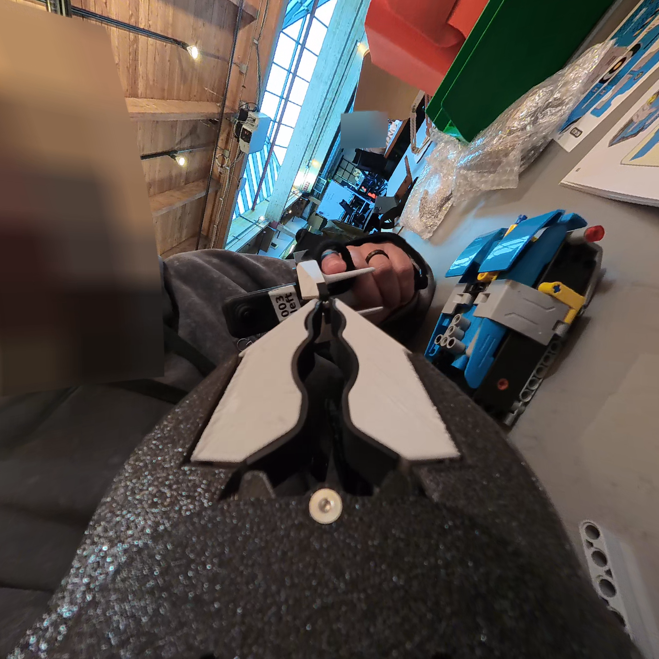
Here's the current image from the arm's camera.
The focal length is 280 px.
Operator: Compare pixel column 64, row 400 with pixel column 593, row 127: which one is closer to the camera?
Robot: pixel column 593, row 127
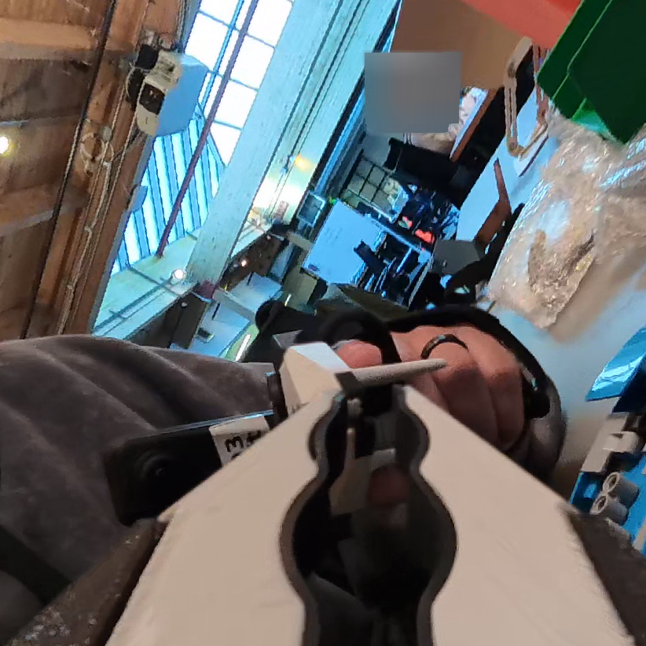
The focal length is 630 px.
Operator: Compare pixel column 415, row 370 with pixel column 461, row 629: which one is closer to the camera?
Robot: pixel column 461, row 629
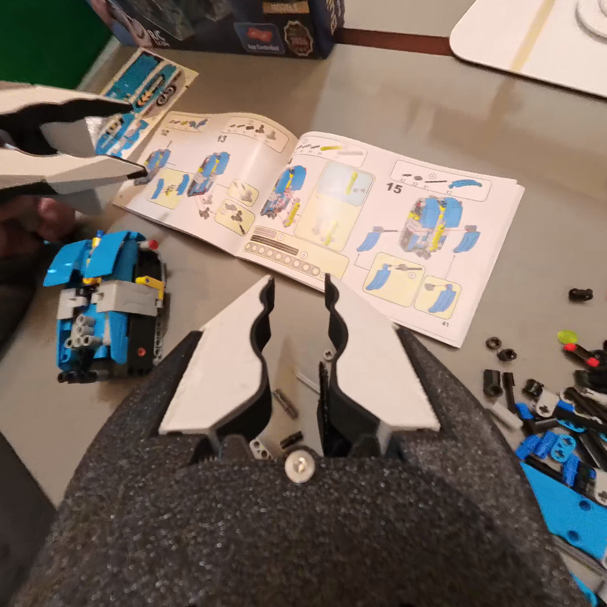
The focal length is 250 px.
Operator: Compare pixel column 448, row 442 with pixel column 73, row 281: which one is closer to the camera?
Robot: pixel column 448, row 442
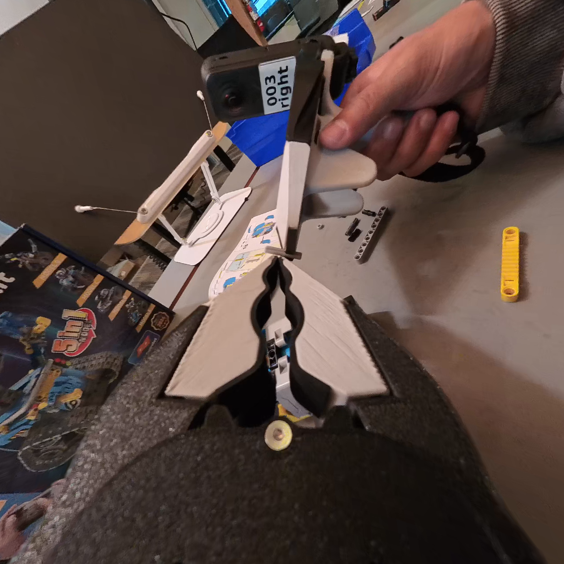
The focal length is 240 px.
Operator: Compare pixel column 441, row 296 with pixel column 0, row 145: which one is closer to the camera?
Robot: pixel column 441, row 296
